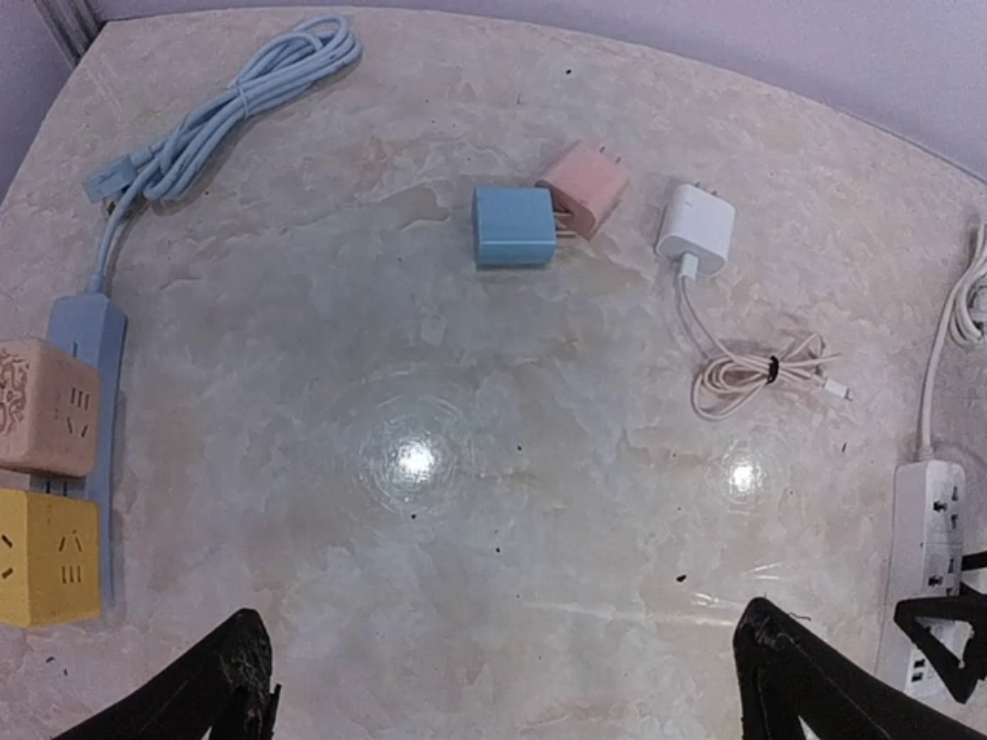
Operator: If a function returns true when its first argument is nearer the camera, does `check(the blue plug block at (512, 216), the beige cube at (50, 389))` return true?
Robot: no
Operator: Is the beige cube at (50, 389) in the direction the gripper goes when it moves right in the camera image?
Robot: no
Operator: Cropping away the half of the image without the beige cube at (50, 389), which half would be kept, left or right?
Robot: left
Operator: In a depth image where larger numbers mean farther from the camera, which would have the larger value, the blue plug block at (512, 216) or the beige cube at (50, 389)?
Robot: the blue plug block
